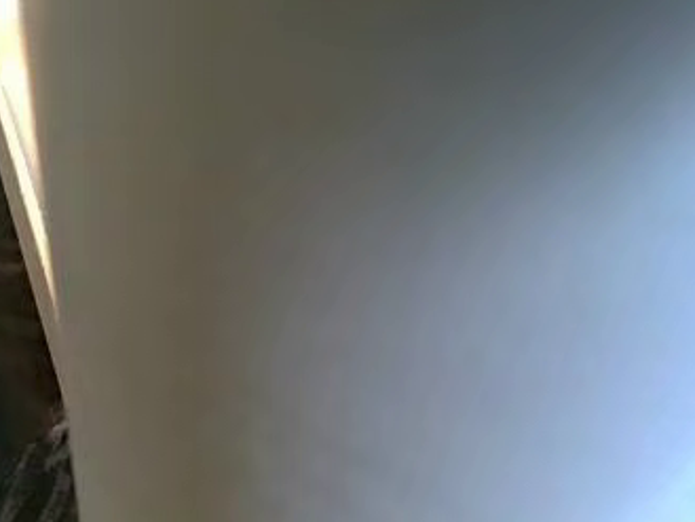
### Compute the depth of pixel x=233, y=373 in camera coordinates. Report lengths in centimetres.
Approx. 3.8 cm.

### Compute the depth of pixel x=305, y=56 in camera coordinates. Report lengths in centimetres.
Approx. 3.2 cm.

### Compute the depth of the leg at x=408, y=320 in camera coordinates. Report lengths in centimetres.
Approx. 3.7 cm.

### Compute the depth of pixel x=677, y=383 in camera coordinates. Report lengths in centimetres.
Approx. 3.9 cm.

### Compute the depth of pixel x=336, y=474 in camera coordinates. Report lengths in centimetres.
Approx. 4.0 cm.

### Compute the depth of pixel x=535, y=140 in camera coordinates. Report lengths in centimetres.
Approx. 3.4 cm.

